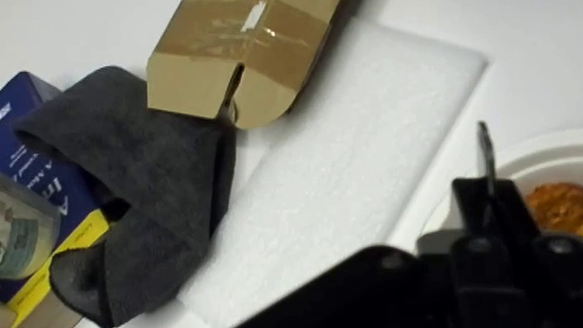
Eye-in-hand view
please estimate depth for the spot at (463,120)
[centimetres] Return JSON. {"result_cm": 37.6}
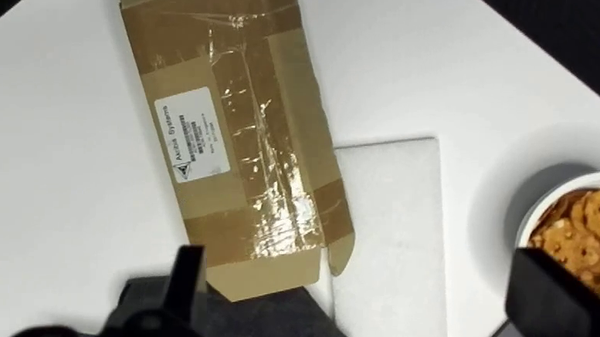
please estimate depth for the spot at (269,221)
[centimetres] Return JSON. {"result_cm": 50.6}
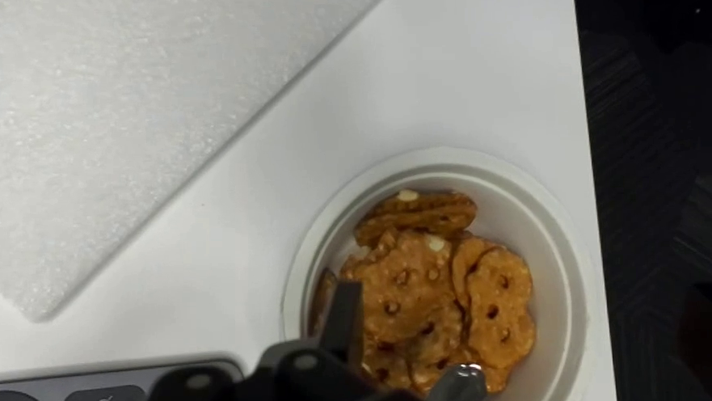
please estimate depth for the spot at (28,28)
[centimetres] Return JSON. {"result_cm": 27.2}
